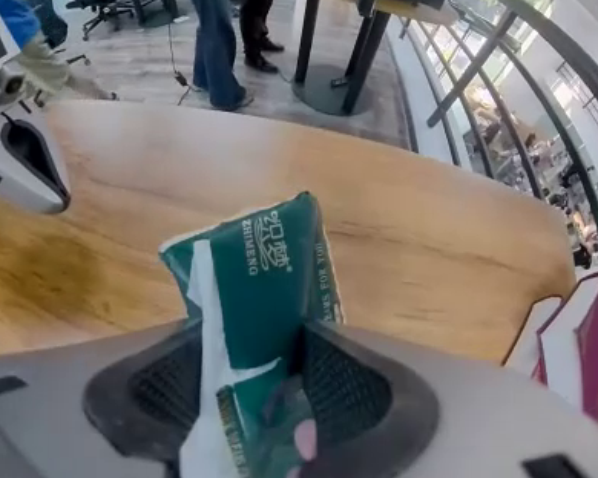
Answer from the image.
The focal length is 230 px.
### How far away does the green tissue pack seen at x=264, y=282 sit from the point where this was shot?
The green tissue pack seen at x=264, y=282 lies at roughly 10.4 cm from the camera.

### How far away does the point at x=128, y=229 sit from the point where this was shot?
The point at x=128, y=229 lies at roughly 20.7 cm from the camera.

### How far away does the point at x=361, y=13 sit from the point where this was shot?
The point at x=361, y=13 lies at roughly 42.5 cm from the camera.

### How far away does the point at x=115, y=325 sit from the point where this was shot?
The point at x=115, y=325 lies at roughly 17.9 cm from the camera.

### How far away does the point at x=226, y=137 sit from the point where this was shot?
The point at x=226, y=137 lies at roughly 25.8 cm from the camera.

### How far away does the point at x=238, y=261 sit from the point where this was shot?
The point at x=238, y=261 lies at roughly 10.3 cm from the camera.

